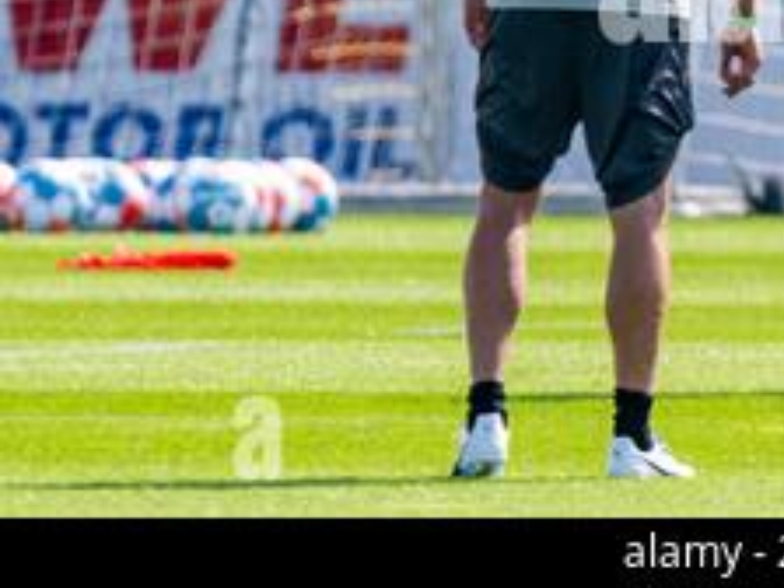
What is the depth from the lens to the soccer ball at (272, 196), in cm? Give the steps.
Edges: (269, 160), (281, 232)
Real size across the line of sight ≈ 29.8 cm
Apparent size = √((281 − 269)² + (232 − 160)²) = 73 px
Focal length ≈ 5040 px
Distance from the camera = focal length × real size ÷ apparent size = 5040 × 29.8 ÷ 73 = 2057.4 cm
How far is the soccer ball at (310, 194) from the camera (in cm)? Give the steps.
Edges: (300, 157), (317, 231)
Real size across the line of sight ≈ 31.7 cm
Apparent size = √((317 − 300)² + (231 − 157)²) = 76 px
Distance from the camera = focal length × real size ÷ apparent size = 5040 × 31.7 ÷ 76 = 2102.2 cm
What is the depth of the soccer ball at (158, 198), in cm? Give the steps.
Edges: (155, 158), (155, 230)
Real size across the line of sight ≈ 29.6 cm
Apparent size = 230 − 158 = 72 px
Distance from the camera = focal length × real size ÷ apparent size = 5040 × 29.6 ÷ 72 = 2072.0 cm
